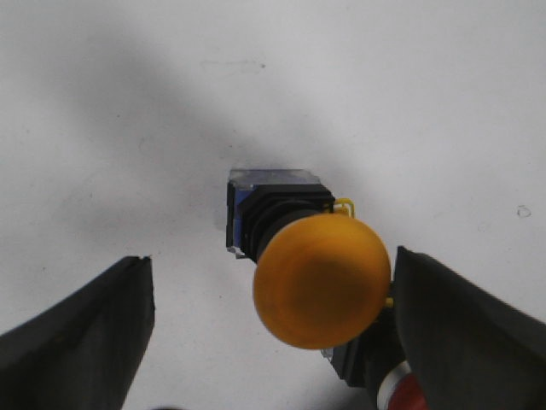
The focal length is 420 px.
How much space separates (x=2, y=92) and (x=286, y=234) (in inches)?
4.49

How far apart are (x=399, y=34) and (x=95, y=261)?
156 mm

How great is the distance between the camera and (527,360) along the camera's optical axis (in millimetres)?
66

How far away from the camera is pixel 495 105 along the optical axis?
19.6 cm

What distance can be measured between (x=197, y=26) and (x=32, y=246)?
10.5cm

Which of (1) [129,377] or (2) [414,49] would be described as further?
(2) [414,49]

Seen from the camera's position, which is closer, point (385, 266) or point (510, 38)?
point (385, 266)

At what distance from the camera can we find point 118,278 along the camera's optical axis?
9.7cm

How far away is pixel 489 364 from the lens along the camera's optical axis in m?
0.075

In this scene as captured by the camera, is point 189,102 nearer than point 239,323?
Yes

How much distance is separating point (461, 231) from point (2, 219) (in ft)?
0.662

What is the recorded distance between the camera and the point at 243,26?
0.160 meters

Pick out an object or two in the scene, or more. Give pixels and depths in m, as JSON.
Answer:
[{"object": "yellow button", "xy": [322, 280], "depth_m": 0.108}, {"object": "white table", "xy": [341, 102], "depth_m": 0.177}, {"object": "red button", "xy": [409, 395], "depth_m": 0.129}]

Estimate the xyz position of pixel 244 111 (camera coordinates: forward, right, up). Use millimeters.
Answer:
(168, -12, 30)

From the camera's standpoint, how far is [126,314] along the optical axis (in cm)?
9.5

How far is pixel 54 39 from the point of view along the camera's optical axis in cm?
14.7

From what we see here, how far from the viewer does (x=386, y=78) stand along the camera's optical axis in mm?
179

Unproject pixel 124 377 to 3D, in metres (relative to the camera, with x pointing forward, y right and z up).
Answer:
(0.093, -0.033, -0.042)
